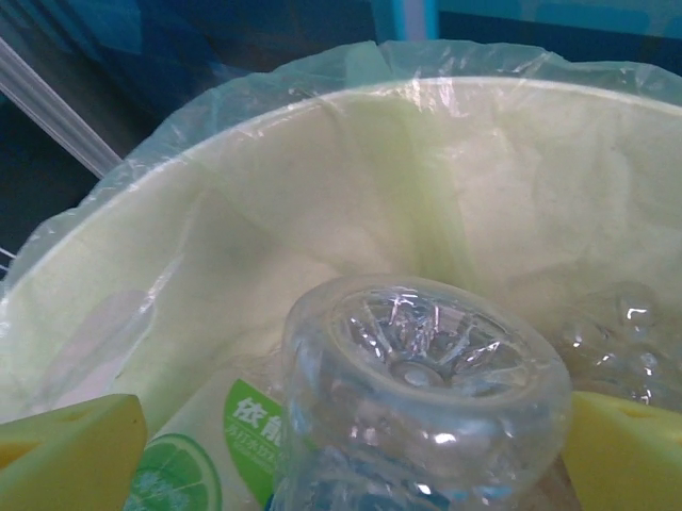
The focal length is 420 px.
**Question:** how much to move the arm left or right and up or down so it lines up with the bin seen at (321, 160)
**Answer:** About 0.9 cm to the left and 3.9 cm up.

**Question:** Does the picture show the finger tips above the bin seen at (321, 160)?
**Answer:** No.

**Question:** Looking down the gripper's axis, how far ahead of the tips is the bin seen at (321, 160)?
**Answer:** Something like 7.8 cm.

